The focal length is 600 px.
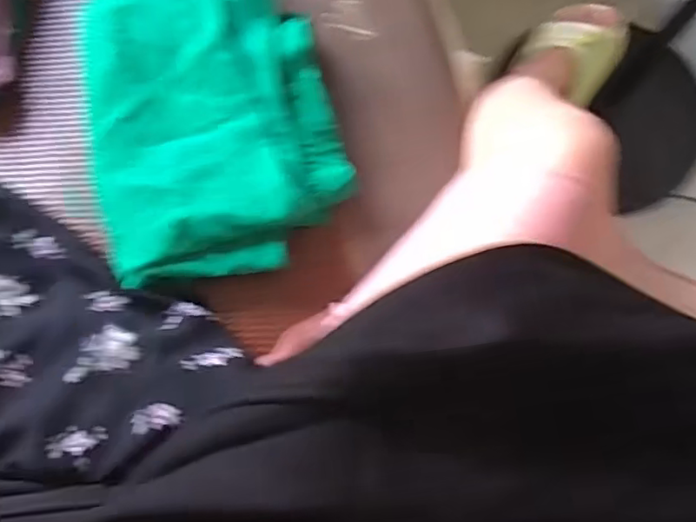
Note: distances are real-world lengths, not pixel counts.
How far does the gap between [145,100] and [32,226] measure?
0.13m

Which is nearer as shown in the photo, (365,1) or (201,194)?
(201,194)

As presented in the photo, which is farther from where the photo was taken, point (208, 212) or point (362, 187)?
point (362, 187)

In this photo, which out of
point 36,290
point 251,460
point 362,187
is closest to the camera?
point 251,460

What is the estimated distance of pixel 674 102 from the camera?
104.4 centimetres

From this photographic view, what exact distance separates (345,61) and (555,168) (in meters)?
0.20

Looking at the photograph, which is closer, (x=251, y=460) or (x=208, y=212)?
(x=251, y=460)

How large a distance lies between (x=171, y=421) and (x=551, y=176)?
0.27 metres

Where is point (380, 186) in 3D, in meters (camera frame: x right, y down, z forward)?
(0.023, -0.058, 0.482)

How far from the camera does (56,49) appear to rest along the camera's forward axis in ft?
1.59

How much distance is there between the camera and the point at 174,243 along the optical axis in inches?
16.01

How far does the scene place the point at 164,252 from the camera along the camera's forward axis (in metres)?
0.41

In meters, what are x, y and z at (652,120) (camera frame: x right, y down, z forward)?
(0.483, -0.224, 1.031)

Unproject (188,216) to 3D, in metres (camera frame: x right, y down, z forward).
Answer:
(-0.111, -0.030, 0.411)

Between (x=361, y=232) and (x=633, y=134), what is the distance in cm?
74.3

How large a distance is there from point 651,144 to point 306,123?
804 millimetres

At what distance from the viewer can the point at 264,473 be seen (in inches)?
11.44

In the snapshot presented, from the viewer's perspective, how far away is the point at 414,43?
511 millimetres

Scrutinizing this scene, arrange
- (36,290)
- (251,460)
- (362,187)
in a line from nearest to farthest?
1. (251,460)
2. (36,290)
3. (362,187)

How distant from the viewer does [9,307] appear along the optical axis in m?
0.39

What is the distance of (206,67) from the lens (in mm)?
443

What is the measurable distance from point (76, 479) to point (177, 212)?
0.18 metres

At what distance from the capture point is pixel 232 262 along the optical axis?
0.41 meters
